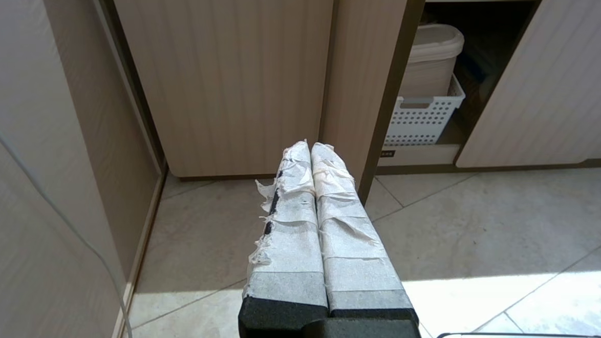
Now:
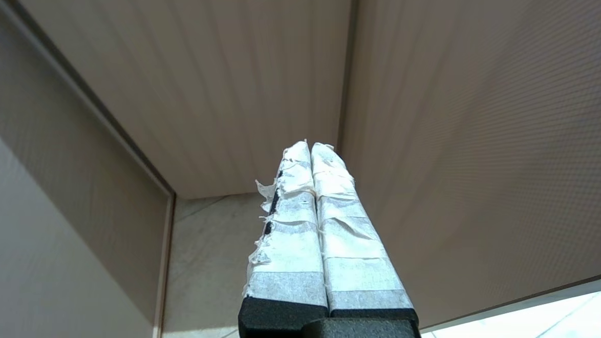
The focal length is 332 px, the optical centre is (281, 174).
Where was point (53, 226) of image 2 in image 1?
[68, 115]
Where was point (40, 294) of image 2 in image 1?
[46, 160]
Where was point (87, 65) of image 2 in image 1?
[123, 3]
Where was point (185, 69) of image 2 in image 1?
[201, 20]
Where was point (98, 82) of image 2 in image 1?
[128, 23]
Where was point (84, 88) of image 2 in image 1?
[112, 34]
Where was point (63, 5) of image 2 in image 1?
out of view
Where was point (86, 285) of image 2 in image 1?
[81, 188]
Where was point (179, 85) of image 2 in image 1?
[193, 35]
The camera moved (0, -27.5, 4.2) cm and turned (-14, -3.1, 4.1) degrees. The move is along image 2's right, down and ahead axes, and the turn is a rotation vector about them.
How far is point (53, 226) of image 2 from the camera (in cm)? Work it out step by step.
Match in image 1: (68, 115)
Lens distortion: small
With the camera's turn undone = (68, 115) rotated by (14, 3.1, -4.1) degrees = (72, 45)
Shift in y = 45 - 226 = -181 px
Pixels from centre = 45 - 174 = -129 px
Depth = (focal length · move down - pixels from centre · move ahead) / shift = (332 · (-27.5) - (-129) · 4.2) / (-181) = (-9130 - (-541.8)) / (-181) = -8588.2 / (-181) = 47.4 cm
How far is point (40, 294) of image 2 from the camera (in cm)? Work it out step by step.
Match in image 1: (46, 160)
Lens distortion: small
With the camera's turn undone = (46, 160) rotated by (14, 3.1, -4.1) degrees = (61, 95)
Shift in y = 95 - 294 = -199 px
Pixels from centre = 95 - 174 = -79 px
Depth = (focal length · move down - pixels from centre · move ahead) / shift = (332 · (-27.5) - (-79) · 4.2) / (-199) = (-9130 - (-331.8)) / (-199) = -8798.2 / (-199) = 44.2 cm
